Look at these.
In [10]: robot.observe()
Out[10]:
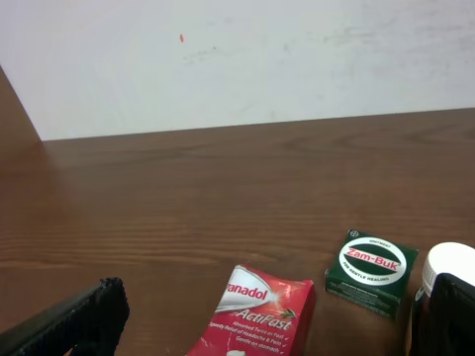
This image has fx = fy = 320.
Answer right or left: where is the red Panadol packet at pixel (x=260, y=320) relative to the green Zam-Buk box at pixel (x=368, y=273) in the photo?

left

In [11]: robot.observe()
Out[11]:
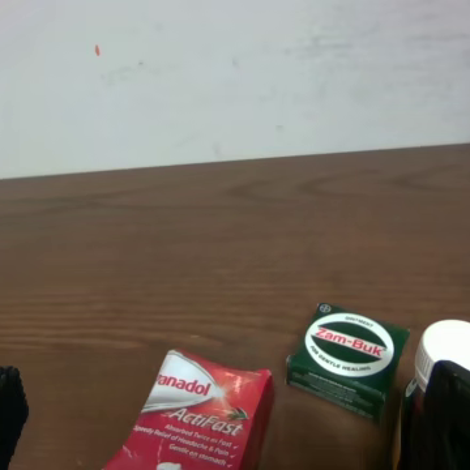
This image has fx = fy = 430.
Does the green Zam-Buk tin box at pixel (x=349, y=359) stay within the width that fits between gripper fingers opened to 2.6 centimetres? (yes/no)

no

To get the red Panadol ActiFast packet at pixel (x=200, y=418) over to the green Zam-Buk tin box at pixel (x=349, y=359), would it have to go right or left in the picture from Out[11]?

right

